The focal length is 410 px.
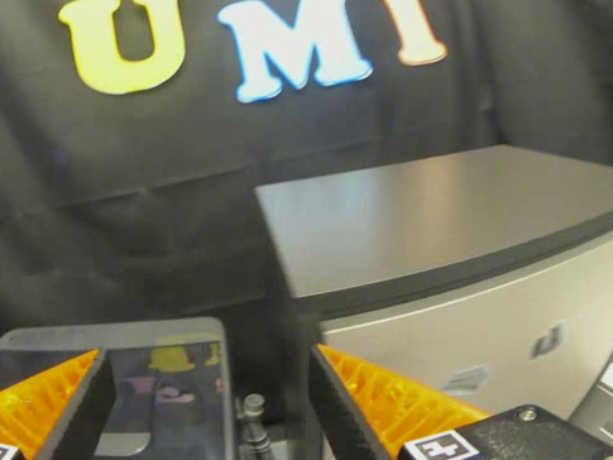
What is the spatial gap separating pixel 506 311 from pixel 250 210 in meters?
0.811

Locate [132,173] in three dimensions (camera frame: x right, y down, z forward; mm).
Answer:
(-419, -153, 928)

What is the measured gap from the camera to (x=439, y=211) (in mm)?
348

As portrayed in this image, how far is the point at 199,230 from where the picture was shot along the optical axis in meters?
1.001

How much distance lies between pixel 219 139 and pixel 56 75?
0.456 metres

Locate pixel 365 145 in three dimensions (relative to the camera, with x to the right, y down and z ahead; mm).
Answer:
(160, -245, 1053)

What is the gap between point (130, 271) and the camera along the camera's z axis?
3.161ft

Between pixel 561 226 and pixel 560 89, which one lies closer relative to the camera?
pixel 561 226

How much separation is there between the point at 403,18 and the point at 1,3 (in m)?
1.084

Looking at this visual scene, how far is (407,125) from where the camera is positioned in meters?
1.063

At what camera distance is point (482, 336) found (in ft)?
0.934

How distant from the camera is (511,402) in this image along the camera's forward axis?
33.4 centimetres

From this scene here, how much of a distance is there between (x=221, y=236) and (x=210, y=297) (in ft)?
0.607

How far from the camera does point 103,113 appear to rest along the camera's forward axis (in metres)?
0.875

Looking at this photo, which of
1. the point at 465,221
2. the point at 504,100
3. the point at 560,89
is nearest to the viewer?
the point at 465,221

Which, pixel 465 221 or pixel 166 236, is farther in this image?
pixel 166 236

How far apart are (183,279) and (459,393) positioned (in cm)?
82.7

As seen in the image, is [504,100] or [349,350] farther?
[504,100]

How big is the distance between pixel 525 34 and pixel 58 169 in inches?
52.00

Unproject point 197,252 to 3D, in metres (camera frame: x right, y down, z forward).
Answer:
(-0.268, 0.066, 1.009)

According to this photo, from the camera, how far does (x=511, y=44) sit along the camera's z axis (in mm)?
978

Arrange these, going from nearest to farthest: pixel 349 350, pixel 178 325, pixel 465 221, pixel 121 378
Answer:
pixel 349 350 < pixel 465 221 < pixel 121 378 < pixel 178 325

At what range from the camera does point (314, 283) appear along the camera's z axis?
25.0cm
